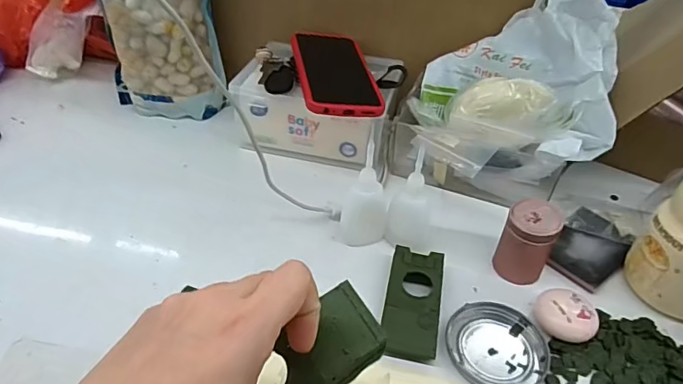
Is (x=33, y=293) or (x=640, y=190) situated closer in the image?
(x=33, y=293)

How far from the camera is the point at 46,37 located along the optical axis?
0.692 m

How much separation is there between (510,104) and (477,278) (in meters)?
0.172

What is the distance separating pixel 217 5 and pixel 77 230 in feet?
1.059

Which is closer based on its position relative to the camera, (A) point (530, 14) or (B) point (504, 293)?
(B) point (504, 293)

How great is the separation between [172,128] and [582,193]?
19.84 inches

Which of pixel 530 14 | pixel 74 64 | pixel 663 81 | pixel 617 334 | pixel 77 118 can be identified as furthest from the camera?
pixel 74 64

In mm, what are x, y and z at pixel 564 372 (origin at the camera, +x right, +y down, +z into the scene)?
(174, 141, 382)

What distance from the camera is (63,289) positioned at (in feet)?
1.386

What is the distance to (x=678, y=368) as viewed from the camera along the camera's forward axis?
1.250 ft

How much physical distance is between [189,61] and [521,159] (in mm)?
406

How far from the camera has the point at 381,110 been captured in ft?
1.643

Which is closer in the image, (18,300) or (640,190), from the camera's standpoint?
(18,300)

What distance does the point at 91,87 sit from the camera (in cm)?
69.7

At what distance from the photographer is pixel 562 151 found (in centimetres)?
47.6

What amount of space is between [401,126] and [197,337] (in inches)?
15.02

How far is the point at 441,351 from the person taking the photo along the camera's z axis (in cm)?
38.7

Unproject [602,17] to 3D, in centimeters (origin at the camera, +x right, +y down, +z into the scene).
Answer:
(29.0, -19.4, 54.2)

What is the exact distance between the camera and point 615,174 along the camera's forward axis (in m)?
0.596

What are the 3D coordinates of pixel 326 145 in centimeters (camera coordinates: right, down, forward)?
(-1.7, -5.3, 56.4)

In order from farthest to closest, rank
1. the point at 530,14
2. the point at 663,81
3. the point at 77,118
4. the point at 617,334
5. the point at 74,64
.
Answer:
the point at 74,64 → the point at 77,118 → the point at 530,14 → the point at 663,81 → the point at 617,334

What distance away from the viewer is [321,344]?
258 mm

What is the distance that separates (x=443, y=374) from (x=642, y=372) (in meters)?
0.157
